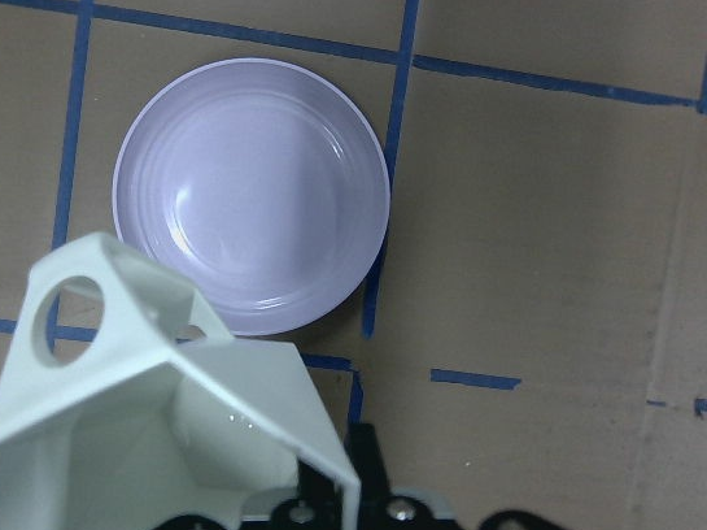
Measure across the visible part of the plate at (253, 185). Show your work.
Physical size ~ 20.0 cm
Edges: (151, 99), (364, 276)
Apparent size = sqrt((364 - 151)**2 + (276 - 99)**2) = 277 px
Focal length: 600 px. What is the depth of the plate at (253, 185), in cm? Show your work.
Depth = focal length * physical size / apparent size = 600 * 20.0 / 277 = 43.3 cm
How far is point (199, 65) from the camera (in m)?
0.448
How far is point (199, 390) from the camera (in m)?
0.167
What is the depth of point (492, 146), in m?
0.467
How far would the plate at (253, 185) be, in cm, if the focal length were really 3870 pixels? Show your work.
Depth = focal length * physical size / apparent size = 3870 * 20.0 / 277 = 279.4 cm
